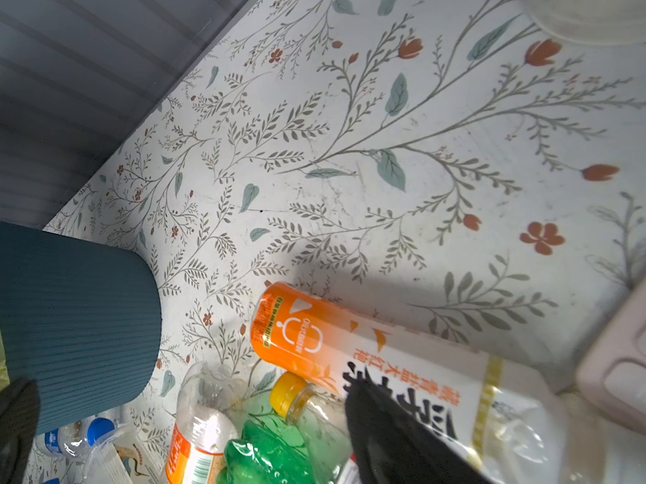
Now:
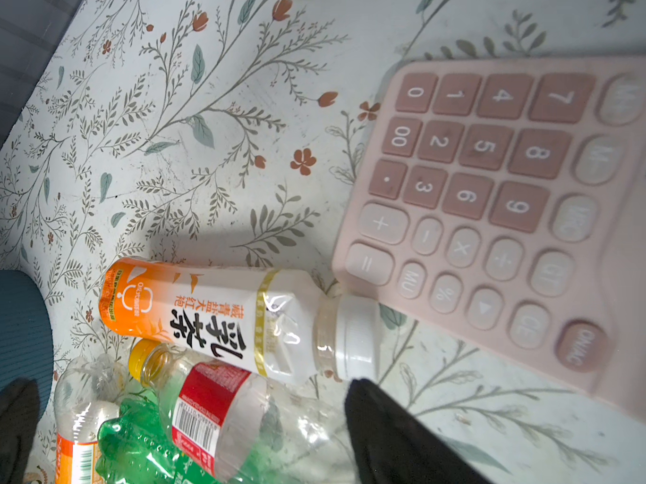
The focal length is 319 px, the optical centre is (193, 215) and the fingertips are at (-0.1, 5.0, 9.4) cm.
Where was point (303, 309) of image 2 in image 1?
[552, 423]
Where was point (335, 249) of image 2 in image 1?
[585, 356]
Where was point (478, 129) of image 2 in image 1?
out of view
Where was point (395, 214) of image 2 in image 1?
out of view
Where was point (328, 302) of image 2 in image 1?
[584, 424]
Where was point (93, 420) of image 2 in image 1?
[212, 430]
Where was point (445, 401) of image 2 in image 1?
out of view
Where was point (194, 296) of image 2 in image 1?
[382, 356]
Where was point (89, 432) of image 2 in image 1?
[208, 441]
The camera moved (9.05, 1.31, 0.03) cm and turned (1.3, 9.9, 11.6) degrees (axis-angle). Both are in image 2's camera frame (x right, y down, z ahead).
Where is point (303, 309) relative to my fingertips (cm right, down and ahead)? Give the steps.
Same point in image 1: (552, 423)
Lens distortion: small
With the camera's turn undone = (552, 423) rotated by (-1.3, -9.9, -11.6) degrees = (477, 339)
Shift in x = 477 - 303 = 174 px
Pixels from centre = 477 - 193 = 284 px
Depth = (focal length * move right - pixels from centre * move ahead) / shift = (319 * 9.05 - 284 * 0.03) / 174 = (2886.95 - 8.52) / 174 = 2878.43 / 174 = 16.5 cm
Right of the camera ≈ 5.7 cm
Down from the camera ≈ 4.6 cm
From the fingertips = (right, down, depth) - fingertips = (5.7, 4.6, 16.5) - (-0.1, 5.0, 9.4) = (5.8, -0.4, 7.1) cm
Between the fingers? no
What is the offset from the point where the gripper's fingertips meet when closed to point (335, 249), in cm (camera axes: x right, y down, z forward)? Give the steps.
Same point in image 1: (585, 356)
Lens distortion: small
With the camera's turn undone = (585, 356) rotated by (-1.3, -9.9, -11.6) degrees = (488, 276)
Shift in x = 488 - 335 = 153 px
Pixels from centre = 488 - 193 = 295 px
Depth = (focal length * move right - pixels from centre * move ahead) / shift = (319 * 9.05 - 295 * 0.03) / 153 = (2886.95 - 8.85) / 153 = 2878.1 / 153 = 18.8 cm
Right of the camera = (x - centre x) * depth / focal length = (335 - 193) * 18.8 / 319 = 8.4 cm
Down from the camera = (y - centre y) * depth / focal length = (249 - 215) * 18.8 / 319 = 2.0 cm
From the fingertips = (right, down, depth) - fingertips = (8.4, 2.0, 18.8) - (-0.1, 5.0, 9.4) = (8.5, -3.0, 9.4) cm
Between the fingers? no
